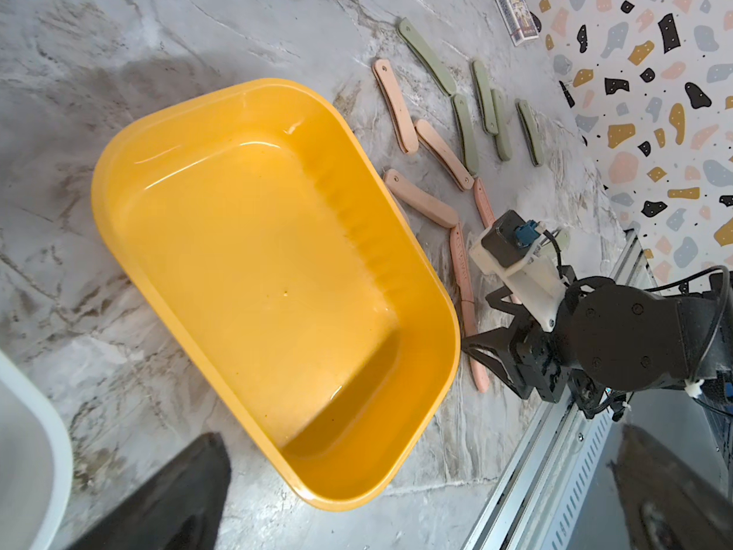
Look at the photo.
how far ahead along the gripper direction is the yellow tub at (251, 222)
19.4 centimeters
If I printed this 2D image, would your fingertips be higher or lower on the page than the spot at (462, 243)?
lower
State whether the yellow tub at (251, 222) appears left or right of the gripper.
left
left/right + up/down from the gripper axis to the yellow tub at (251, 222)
12.4 centimeters left / 4.0 centimeters down
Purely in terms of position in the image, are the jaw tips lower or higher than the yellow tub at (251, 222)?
lower
